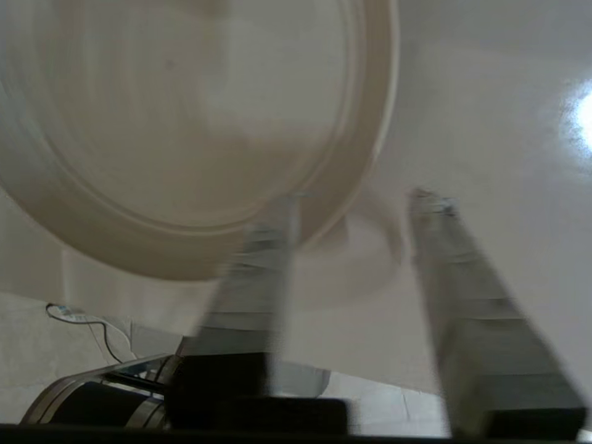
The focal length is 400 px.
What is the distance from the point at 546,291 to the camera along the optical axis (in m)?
0.184

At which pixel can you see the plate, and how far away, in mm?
(161,123), 194 mm

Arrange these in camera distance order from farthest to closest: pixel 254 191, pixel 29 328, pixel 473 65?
1. pixel 29 328
2. pixel 254 191
3. pixel 473 65

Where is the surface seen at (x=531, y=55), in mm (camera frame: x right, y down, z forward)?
(94, -67, 152)

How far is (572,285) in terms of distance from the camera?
181 millimetres

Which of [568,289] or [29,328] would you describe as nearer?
[568,289]

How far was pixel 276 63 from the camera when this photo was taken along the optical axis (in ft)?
0.567

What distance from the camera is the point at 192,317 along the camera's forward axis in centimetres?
23.0

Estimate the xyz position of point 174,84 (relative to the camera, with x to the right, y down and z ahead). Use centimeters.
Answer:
(-5.5, -6.3, 18.6)

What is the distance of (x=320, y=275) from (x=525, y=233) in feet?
0.329

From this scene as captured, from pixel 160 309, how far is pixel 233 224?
72mm

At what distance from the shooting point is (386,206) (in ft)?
0.610

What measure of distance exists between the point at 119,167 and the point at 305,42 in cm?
11.1

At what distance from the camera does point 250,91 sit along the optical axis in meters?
0.180

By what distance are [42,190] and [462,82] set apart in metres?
0.215

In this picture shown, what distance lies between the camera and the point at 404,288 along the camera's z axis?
19.9 centimetres

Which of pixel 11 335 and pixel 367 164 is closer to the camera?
pixel 367 164

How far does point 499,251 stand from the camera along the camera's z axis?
18.2 centimetres
